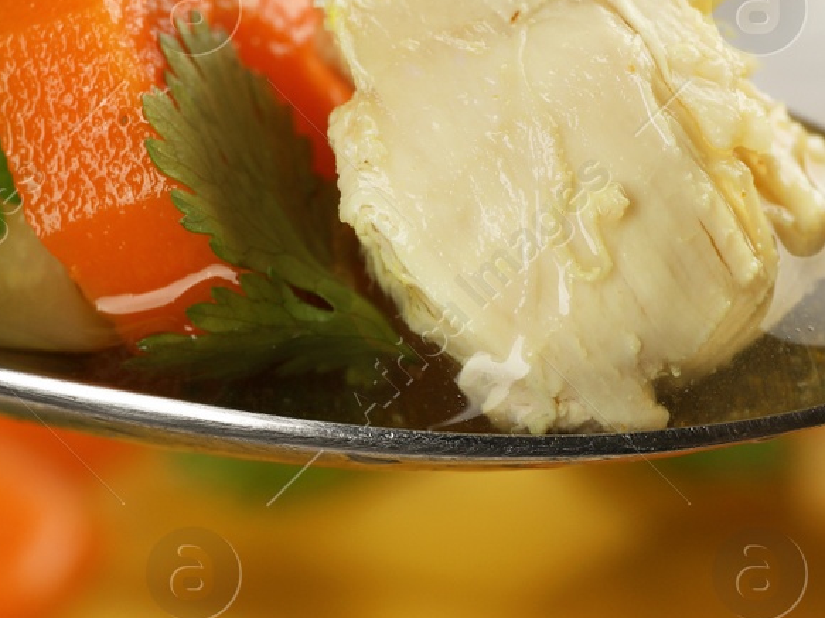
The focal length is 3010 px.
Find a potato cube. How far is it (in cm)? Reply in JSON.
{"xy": [471, 532], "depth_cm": 18.8}
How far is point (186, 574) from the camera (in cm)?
18.9
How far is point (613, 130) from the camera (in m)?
0.12
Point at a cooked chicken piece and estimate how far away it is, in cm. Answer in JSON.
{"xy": [555, 122], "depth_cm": 12.5}
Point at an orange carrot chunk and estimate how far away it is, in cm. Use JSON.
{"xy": [109, 62], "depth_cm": 12.9}
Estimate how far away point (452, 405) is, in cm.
13.0
